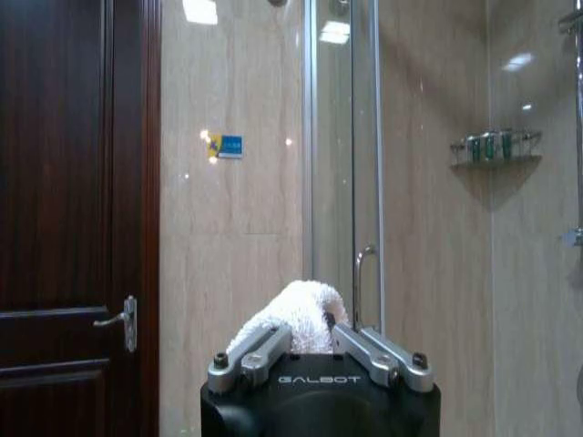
Measured from the camera, point (x=125, y=70) is 107.5 cm away.
Measured from the camera, point (x=526, y=167) is 114.6 cm away.
Measured from the camera, the bunched towel @ (x=293, y=317) is 17.3 cm away.
Measured from the camera, point (x=500, y=145) is 118.1 cm away.
